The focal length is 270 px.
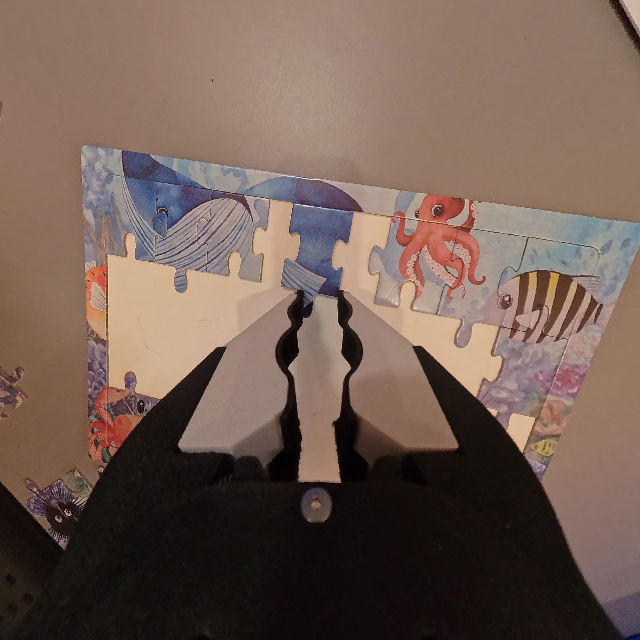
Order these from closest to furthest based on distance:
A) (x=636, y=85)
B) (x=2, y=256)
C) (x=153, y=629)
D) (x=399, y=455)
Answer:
(x=153, y=629) < (x=399, y=455) < (x=636, y=85) < (x=2, y=256)

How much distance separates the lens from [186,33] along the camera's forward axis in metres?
0.140

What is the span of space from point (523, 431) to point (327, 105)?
8.25 inches

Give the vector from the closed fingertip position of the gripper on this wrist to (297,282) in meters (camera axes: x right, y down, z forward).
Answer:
(-0.014, -0.007, 0.005)

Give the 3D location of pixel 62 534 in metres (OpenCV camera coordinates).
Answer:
(-0.217, 0.181, 0.227)

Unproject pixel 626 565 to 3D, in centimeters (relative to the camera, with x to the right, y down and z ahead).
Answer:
(18.6, 14.9, 16.3)

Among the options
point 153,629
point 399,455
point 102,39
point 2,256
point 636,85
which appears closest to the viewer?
point 153,629

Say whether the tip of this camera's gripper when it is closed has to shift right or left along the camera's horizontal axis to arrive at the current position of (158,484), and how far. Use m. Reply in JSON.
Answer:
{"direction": "left", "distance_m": 0.034}

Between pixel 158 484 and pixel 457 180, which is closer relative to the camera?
pixel 158 484

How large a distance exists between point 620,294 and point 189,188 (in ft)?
0.776

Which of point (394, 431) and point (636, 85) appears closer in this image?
point (394, 431)

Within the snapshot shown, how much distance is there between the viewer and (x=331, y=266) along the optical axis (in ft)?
0.502

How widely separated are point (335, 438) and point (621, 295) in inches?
6.78

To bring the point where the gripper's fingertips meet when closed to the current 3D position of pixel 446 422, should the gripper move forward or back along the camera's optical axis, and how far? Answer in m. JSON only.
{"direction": "back", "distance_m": 0.083}

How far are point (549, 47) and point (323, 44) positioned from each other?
0.103m

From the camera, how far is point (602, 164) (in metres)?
0.126

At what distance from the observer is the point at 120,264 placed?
0.561 feet

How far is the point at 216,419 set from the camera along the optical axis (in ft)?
0.226

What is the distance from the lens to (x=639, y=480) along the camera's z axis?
0.499 feet

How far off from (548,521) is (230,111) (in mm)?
200

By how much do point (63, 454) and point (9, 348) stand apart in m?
0.089

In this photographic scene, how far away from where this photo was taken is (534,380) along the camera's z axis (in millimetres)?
150

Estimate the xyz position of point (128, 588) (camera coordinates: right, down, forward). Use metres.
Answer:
(-0.029, 0.040, 0.040)

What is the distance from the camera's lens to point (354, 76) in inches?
5.26

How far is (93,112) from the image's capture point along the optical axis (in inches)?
6.07

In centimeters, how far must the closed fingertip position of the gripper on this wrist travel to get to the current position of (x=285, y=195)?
5.8

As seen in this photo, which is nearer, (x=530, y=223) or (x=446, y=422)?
(x=446, y=422)
